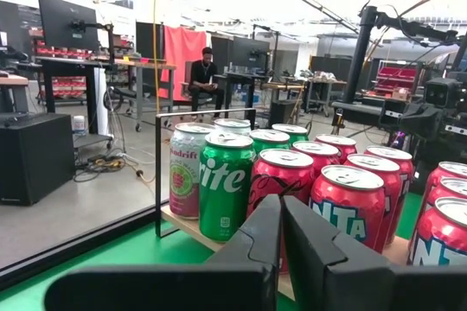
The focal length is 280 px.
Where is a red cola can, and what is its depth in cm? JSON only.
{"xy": [348, 203], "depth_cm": 23.0}
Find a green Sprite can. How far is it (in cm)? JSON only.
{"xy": [269, 138], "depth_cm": 35.3}
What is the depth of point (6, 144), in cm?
185.2
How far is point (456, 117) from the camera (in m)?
0.49
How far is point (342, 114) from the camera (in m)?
1.22
